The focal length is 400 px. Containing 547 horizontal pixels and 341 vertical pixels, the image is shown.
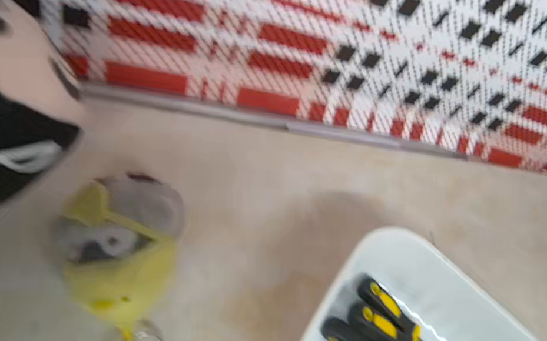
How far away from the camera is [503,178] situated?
1.602ft

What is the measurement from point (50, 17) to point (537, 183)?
583mm

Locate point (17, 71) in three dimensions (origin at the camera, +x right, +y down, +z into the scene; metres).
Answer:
(-0.110, -0.041, 0.198)

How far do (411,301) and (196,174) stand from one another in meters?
0.21

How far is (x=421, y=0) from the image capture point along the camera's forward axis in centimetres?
34.1

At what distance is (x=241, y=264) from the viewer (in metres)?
0.31

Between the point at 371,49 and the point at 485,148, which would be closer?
the point at 371,49

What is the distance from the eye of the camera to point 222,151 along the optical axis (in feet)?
1.18

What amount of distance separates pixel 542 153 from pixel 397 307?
0.39 metres

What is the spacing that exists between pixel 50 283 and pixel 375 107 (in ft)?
1.11

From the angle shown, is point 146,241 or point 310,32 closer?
point 146,241

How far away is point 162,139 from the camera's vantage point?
0.35 meters

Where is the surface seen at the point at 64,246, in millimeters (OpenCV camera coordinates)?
(-115, 40, 252)

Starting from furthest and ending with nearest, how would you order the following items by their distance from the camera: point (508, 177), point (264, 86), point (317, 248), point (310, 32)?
point (508, 177)
point (264, 86)
point (310, 32)
point (317, 248)

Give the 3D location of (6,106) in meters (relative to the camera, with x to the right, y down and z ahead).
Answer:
(-0.109, -0.026, 0.189)

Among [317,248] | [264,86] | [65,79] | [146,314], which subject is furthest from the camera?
[264,86]

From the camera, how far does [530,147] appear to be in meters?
0.52

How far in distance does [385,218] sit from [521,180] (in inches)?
10.33

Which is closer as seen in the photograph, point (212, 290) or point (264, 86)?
point (212, 290)

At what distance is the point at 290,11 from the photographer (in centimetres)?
34.9

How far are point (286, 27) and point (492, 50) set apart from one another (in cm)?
22.4

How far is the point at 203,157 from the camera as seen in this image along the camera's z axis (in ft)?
1.15

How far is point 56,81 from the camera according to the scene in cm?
21.8
